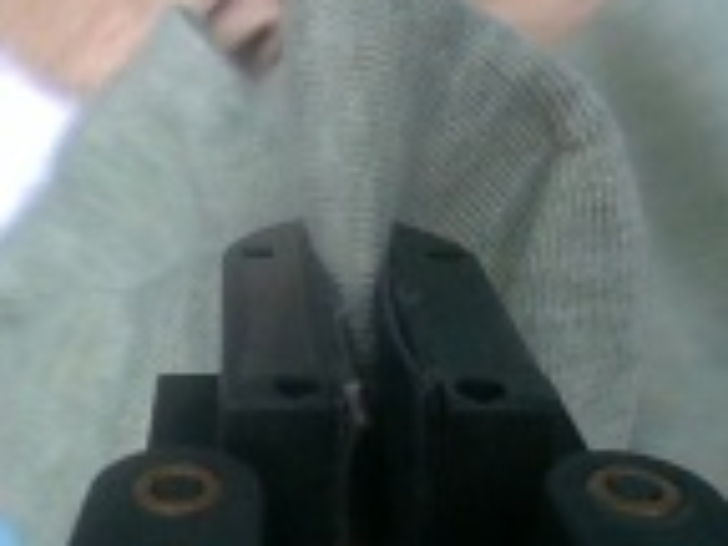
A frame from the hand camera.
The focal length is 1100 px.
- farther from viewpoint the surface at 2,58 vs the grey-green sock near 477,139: The surface at 2,58
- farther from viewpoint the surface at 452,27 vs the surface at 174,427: The surface at 452,27
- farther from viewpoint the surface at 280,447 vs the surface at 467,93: The surface at 467,93
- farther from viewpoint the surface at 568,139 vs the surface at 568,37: The surface at 568,37
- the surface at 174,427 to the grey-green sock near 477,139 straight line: 6.4 cm
